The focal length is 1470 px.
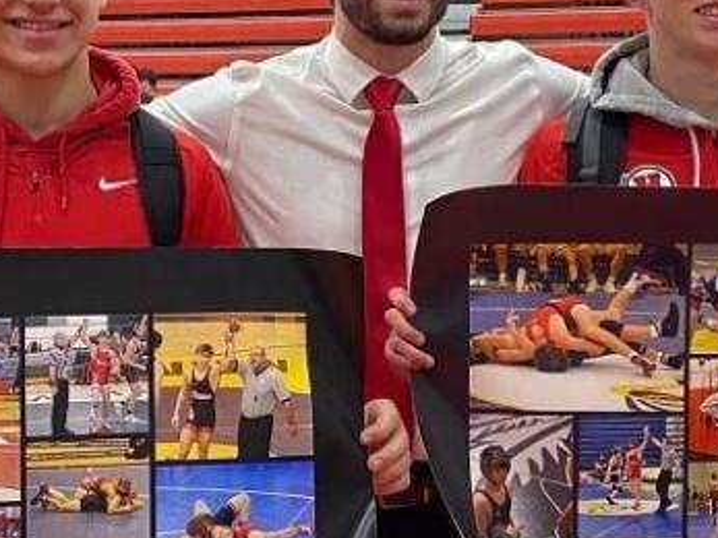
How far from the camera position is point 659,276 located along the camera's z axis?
203 centimetres

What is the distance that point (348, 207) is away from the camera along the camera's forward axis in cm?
230

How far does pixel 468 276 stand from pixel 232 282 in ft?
1.06

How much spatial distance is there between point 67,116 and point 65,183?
0.10m

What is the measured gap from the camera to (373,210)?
228cm

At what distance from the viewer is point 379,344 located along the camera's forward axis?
222cm

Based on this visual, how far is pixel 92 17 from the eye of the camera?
2038 millimetres

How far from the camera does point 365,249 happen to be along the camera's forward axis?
2273mm

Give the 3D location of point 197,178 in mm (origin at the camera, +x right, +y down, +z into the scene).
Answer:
(-230, -127, 2097)

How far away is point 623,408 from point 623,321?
0.12 m

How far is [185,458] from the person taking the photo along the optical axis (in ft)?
6.18

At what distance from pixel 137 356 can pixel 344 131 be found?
1.98 ft

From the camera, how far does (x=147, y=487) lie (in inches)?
73.7

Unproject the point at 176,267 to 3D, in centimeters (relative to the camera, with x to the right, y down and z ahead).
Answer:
(-24, 0, 190)

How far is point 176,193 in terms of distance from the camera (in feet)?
6.79

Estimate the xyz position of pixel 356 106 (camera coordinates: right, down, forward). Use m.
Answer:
(-0.01, -0.25, 2.33)

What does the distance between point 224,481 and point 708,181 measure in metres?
0.84

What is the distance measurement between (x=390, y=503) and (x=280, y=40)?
16191 millimetres
